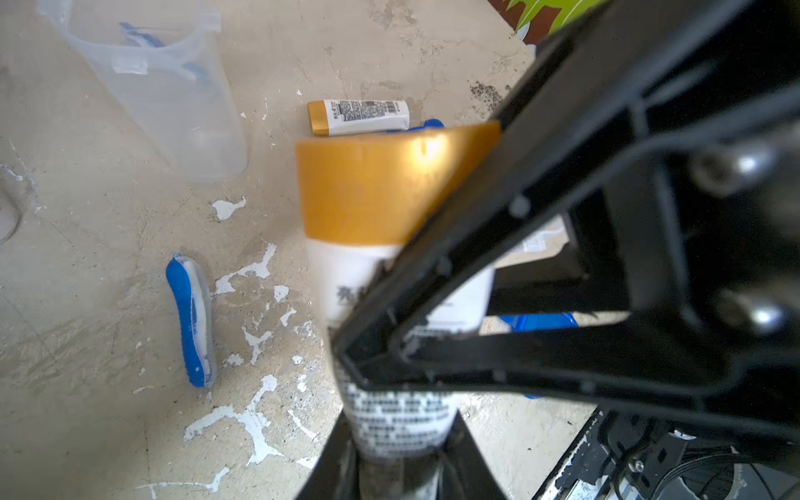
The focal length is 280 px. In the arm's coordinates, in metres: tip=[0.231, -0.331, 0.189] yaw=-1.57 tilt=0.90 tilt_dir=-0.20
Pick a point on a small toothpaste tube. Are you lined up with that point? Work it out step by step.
Small toothpaste tube: pixel (337, 117)
Where the gripper would land, going straight down: (398, 405)
Gap right in the picture ≈ -0.034 m
Gap up in the picture ≈ 0.261 m
Picture right, in the arm's axes = (cos(yaw), sin(yaw)) = (cos(-1.57), sin(-1.57)) = (0.001, -1.000)
Picture up, in the arm's axes = (-sin(yaw), cos(yaw)) = (1.000, 0.001)
Move = gap right × picture right + gap up × picture up = -0.034 × (0.001, -1.000) + 0.261 × (1.000, 0.001) = (0.261, 0.034) m
New position = tip + move = (0.231, -0.331) + (0.261, 0.034) = (0.492, -0.297) m
Distance to move = √(0.261² + 0.034²) = 0.263 m
Lined up (within 0.02 m)? 0.263 ≥ 0.02, so no
